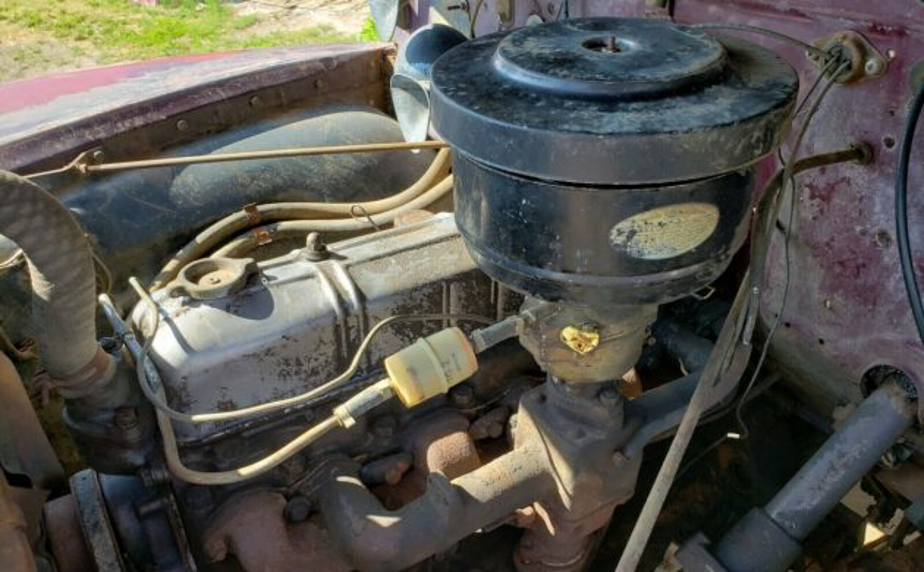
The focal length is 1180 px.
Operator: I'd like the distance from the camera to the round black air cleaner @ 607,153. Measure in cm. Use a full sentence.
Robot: From the viewpoint of this photo, the round black air cleaner @ 607,153 is 75.9 cm away.
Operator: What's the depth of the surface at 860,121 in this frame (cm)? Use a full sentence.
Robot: The distance between the lens and the surface at 860,121 is 97.5 cm.
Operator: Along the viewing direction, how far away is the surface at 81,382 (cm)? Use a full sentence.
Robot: Relative to the camera, the surface at 81,382 sits at a depth of 94.9 cm.
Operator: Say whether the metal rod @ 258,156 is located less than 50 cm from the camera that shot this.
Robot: no
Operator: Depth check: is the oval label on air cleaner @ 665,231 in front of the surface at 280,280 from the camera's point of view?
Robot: yes
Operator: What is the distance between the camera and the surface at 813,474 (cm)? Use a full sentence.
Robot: The camera is separated from the surface at 813,474 by 99.2 cm.
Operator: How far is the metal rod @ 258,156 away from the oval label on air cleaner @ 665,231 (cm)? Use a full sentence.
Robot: The distance from the metal rod @ 258,156 to the oval label on air cleaner @ 665,231 is 52.1 cm.
